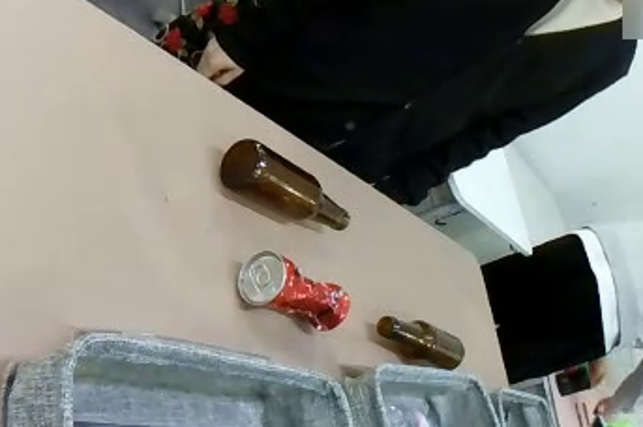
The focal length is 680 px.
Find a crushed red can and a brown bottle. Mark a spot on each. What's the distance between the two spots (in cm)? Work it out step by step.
Crushed red can: at (272, 283), depth ≈ 60.8 cm
Brown bottle: at (255, 171), depth ≈ 64.2 cm
Offset in the image plane ≈ 11.0 cm
Depth offset = 64.2 - 60.8 = 3.4 cm
Distance = √(offset in the image plane² + depth offset²) = √(11.0² + 3.4²) = 11.5 cm
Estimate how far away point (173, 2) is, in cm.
212.0
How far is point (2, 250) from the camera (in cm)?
40.0
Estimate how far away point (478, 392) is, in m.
0.86
